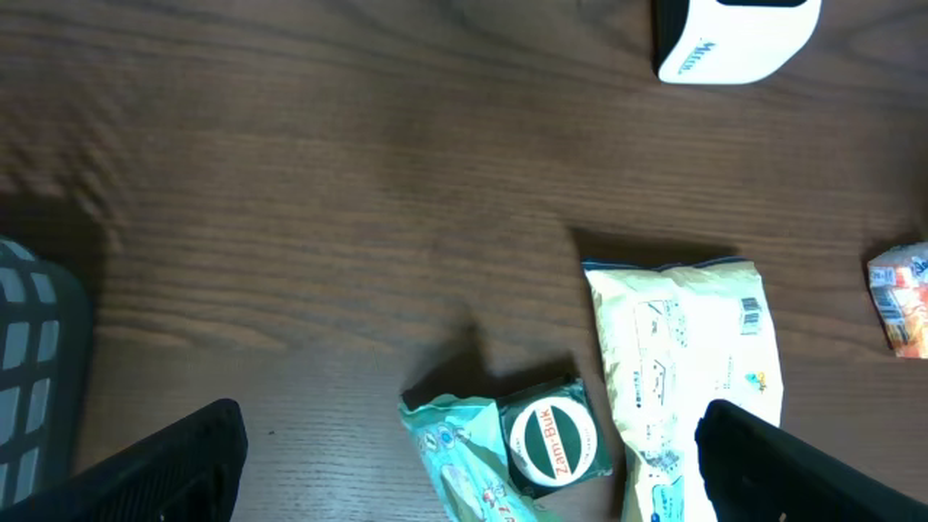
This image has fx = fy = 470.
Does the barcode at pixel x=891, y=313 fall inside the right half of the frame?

Yes.

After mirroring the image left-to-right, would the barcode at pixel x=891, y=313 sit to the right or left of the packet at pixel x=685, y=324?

Left.

